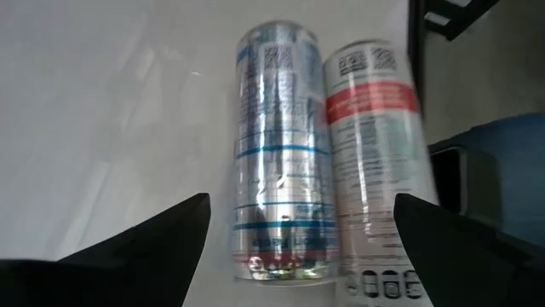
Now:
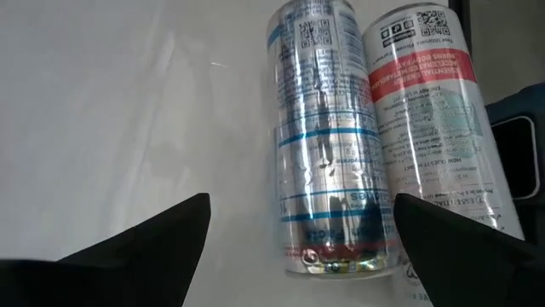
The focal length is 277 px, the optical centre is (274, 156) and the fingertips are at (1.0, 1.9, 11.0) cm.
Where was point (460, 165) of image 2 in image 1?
[397, 186]
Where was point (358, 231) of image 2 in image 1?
[300, 241]
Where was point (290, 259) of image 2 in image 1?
[238, 266]
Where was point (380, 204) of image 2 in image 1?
[325, 217]
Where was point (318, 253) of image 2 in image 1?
[263, 261]
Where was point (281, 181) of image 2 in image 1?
[236, 190]
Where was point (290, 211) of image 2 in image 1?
[242, 220]
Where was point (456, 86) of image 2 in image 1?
[399, 115]
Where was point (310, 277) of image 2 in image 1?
[254, 283]
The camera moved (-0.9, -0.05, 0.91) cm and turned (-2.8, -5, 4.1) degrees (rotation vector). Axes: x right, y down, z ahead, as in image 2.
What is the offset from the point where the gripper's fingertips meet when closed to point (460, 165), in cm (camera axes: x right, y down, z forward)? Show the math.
In image 1: (397, 186)
Lens distortion: small
Corrected for the turn = (397, 186) rotated by (2.8, 5, -4.1) degrees = (428, 163)
Shift in x = 428 - 460 = -32 px
Pixels from centre = 428 - 274 = 154 px
Depth = (focal length * move right - pixels from centre * move ahead) / shift = (277 * (-0.9) - 154 * 0.91) / (-32) = (-249.3 - 140.14) / (-32) = -389.44 / (-32) = 12.2 cm
Right of the camera = (x - centre x) * depth / focal length = (460 - 274) * 12.2 / 277 = 8.2 cm
Down from the camera = (y - centre y) * depth / focal length = (165 - 156) * 12.2 / 277 = 0.4 cm
From the fingertips = (right, down, depth) - fingertips = (8.2, 0.4, 12.2) - (1.0, 1.9, 11.0) = (7.2, -1.5, 1.2) cm
Between the fingers? no
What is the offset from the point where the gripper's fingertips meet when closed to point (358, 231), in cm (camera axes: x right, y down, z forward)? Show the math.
In image 1: (300, 241)
Lens distortion: small
Corrected for the turn = (300, 241) rotated by (2.8, 5, -4.1) degrees = (330, 224)
Shift in x = 330 - 358 = -28 px
Pixels from centre = 330 - 274 = 56 px
Depth = (focal length * move right - pixels from centre * move ahead) / shift = (277 * (-0.9) - 56 * 0.91) / (-28) = (-249.3 - 50.96) / (-28) = -300.26 / (-28) = 10.7 cm
Right of the camera = (x - centre x) * depth / focal length = (358 - 274) * 10.7 / 277 = 3.2 cm
Down from the camera = (y - centre y) * depth / focal length = (231 - 156) * 10.7 / 277 = 2.9 cm
From the fingertips = (right, down, depth) - fingertips = (3.2, 2.9, 10.7) - (1.0, 1.9, 11.0) = (2.2, 1.0, -0.3) cm
Between the fingers? maybe
